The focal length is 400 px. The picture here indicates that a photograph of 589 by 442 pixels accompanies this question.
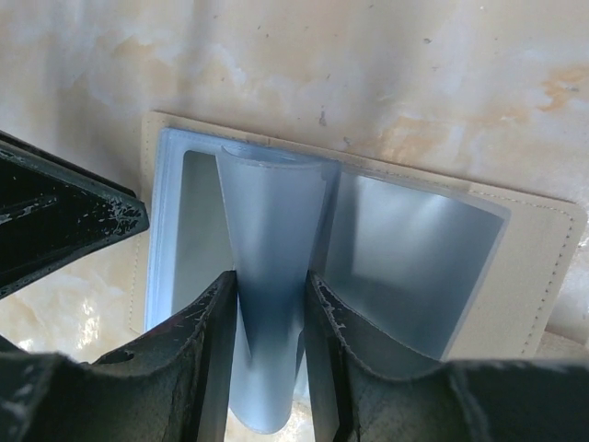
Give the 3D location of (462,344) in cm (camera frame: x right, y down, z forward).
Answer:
(5.7, 4.2, 13.5)

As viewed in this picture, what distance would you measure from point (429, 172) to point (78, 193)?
122 mm

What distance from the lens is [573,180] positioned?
11.9cm

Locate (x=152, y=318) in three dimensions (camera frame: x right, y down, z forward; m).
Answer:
(-0.066, 0.045, 0.181)

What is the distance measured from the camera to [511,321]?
0.13 m

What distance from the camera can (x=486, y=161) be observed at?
126 mm

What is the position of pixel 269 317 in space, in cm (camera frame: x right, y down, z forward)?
(-0.8, 3.1, 12.9)

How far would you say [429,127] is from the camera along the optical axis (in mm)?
129

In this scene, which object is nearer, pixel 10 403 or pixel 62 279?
pixel 10 403

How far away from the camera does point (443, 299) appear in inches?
5.26

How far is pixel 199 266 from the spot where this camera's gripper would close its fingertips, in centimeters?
3.3

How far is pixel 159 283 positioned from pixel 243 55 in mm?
102

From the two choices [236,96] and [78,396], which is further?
[236,96]

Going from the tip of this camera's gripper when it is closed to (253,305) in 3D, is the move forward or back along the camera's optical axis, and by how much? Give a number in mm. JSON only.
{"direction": "back", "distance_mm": 20}

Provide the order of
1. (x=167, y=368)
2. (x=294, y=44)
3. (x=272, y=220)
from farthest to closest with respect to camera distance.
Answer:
(x=294, y=44) → (x=272, y=220) → (x=167, y=368)

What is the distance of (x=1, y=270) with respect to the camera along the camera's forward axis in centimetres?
12.8

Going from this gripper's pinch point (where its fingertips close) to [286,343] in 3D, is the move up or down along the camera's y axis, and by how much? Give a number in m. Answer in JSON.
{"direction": "down", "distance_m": 0.020}

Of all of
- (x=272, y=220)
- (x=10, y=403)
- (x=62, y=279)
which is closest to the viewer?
(x=10, y=403)

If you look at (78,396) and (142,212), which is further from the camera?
(142,212)

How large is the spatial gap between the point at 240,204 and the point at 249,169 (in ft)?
0.04

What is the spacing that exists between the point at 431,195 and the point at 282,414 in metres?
0.10

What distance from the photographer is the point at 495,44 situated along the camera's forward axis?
11.9 cm

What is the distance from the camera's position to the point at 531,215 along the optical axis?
0.12 meters

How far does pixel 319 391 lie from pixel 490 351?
0.235 ft

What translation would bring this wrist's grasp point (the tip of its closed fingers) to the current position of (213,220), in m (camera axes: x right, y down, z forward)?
(-0.022, -0.022, 0.006)

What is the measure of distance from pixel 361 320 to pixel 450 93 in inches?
3.04

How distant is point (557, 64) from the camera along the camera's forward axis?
0.378 feet
